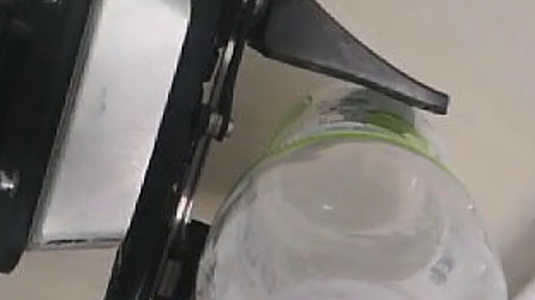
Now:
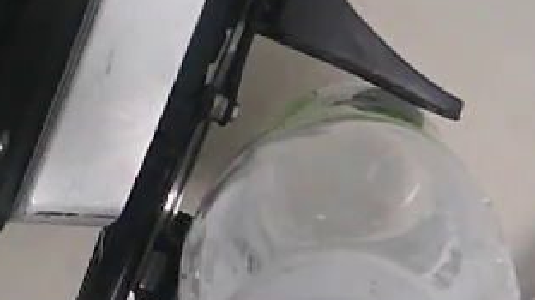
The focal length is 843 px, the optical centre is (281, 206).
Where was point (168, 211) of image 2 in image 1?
[180, 219]
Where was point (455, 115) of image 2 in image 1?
[442, 110]
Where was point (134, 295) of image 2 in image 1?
out of view
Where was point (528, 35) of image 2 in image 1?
[509, 25]
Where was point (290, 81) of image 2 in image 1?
[285, 89]
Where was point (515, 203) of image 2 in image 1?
[509, 186]
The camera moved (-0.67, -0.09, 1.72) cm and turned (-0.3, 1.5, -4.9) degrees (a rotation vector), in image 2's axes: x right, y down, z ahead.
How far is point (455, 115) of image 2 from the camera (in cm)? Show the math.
Same point in image 1: (442, 110)
Lens distortion: small
With the camera's turn undone = (442, 110) rotated by (0.3, -1.5, 4.9) degrees = (427, 119)
Disparity in x = 427 - 455 = -28 px
Pixels from centre = 427 - 281 = 146 px
Depth = (focal length · move right - pixels from centre · move ahead) / disparity = (843 · (-0.67) - 146 · 1.72) / (-28) = (-564.81 - 251.12) / (-28) = -815.93 / (-28) = 29.1 cm
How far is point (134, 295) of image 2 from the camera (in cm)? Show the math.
Same point in image 1: out of view, so can't triangulate
Depth ≈ 27.5 cm
